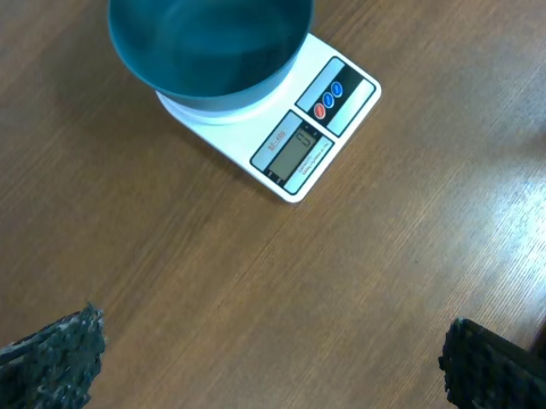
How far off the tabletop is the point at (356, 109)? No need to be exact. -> It's 16 mm up.
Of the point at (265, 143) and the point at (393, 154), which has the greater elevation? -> It's the point at (265, 143).
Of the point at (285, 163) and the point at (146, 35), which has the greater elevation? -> It's the point at (146, 35).
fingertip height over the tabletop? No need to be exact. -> The tips are 262 mm up.
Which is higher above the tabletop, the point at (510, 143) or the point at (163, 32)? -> The point at (163, 32) is higher.
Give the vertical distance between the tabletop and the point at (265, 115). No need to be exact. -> Its height is 23 mm.
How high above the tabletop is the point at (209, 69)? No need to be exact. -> It's 39 mm up.
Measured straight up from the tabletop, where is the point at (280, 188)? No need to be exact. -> Its height is 17 mm.
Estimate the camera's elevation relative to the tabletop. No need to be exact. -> It's 362 mm up.
